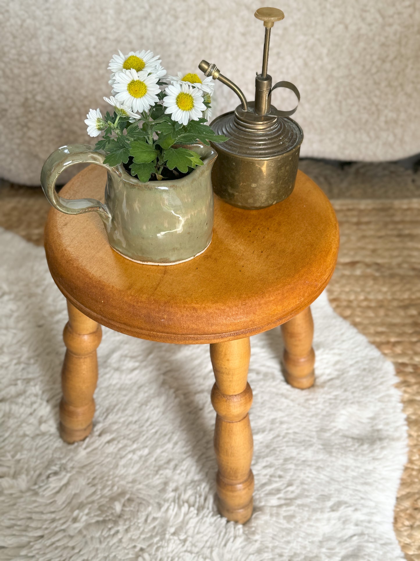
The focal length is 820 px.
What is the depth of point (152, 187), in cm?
67.9
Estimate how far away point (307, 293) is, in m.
0.72
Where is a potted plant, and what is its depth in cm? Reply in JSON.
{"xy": [148, 161], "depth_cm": 67.6}
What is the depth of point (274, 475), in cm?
88.5
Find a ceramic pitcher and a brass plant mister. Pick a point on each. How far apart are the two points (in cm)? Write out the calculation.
Ceramic pitcher: pixel (143, 206), depth ≈ 68.9 cm
Brass plant mister: pixel (255, 137), depth ≈ 75.1 cm
Offset across the image ≈ 11.9 cm
Depth offset = 75.1 - 68.9 = 6.2 cm
Distance = √(offset across the image² + depth offset²) = √(11.9² + 6.2²) = 13.4 cm
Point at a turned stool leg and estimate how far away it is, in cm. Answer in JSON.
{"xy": [233, 428], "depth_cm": 78.7}
